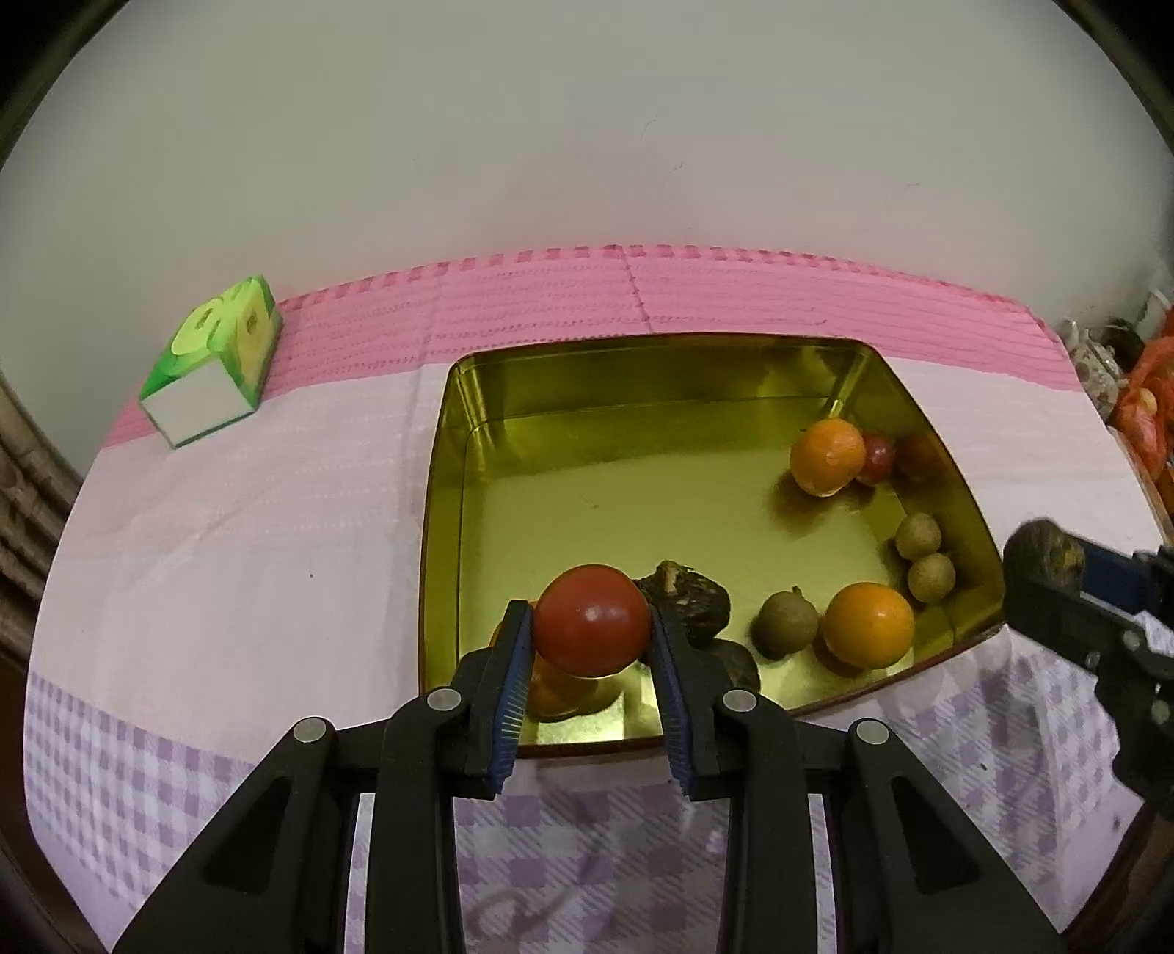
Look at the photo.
[request] Hooking the red fruit located at (878, 448) and towing it leftward across the picture would take it which way, toward the centre or away from the centre?
[reply] toward the centre
[request] Would the lens need a shorter focus distance for the red tomato located at (593, 621) than for the red fruit located at (878, 448)?
[reply] yes
[request] Relative to the red fruit located at (878, 448), does the red tomato located at (593, 621) belong to the background or the foreground of the shot?
[reply] the foreground
[request] If a vertical crop line were drawn between the red tomato located at (593, 621) and the red fruit located at (878, 448), which side, right or left, should you keep to retain the red tomato located at (593, 621)?
[reply] left
